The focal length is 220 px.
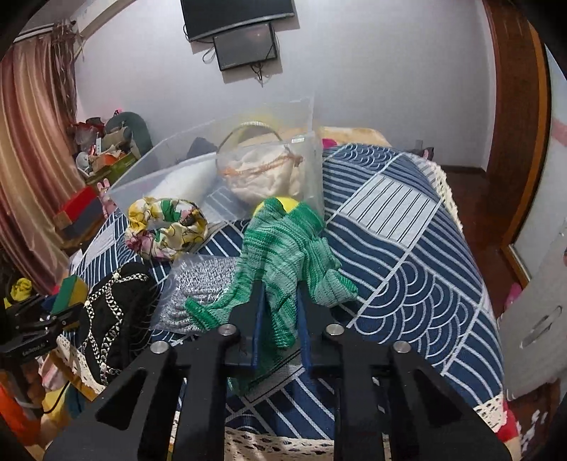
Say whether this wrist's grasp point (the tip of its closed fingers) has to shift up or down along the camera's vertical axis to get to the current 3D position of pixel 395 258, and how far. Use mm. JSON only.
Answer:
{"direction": "up", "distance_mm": 20}

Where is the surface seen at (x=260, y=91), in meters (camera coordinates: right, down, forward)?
(-0.115, -0.983, 1.263)

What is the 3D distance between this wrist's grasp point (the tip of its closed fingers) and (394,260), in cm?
8.5

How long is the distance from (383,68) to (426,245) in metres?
1.57

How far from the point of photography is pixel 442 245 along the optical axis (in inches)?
5.41

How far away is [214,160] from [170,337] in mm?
141

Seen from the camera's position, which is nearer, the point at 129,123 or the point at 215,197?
the point at 215,197

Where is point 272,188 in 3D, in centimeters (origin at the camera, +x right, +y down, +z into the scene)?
(-0.4, -3.8, 17.5)

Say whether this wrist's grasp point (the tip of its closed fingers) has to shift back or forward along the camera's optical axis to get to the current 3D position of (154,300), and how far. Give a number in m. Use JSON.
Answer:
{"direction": "forward", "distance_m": 0.025}

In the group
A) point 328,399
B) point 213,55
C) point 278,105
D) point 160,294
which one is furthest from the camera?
point 213,55

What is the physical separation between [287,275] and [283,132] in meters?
0.23

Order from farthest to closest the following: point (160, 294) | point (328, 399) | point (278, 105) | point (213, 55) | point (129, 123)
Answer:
1. point (129, 123)
2. point (213, 55)
3. point (278, 105)
4. point (160, 294)
5. point (328, 399)

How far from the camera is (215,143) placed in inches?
11.94

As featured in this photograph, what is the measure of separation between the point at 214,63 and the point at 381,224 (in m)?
1.59

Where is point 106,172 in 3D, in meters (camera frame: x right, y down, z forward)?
(-1.235, -0.462, 1.185)

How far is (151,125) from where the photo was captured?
141.0 cm

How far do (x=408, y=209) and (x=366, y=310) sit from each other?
101mm

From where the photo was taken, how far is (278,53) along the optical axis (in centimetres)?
106.5

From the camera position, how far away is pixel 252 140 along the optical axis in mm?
295

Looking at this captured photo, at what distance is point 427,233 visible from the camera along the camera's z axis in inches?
5.79

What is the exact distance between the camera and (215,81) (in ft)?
3.96

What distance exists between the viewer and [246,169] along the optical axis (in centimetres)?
16.4

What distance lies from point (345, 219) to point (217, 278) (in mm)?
113

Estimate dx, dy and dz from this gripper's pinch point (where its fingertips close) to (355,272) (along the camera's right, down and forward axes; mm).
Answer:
(53, -11, 15)

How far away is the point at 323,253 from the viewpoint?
0.13m

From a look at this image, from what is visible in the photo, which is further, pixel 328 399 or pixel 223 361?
pixel 328 399

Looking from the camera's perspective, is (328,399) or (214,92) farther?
(214,92)
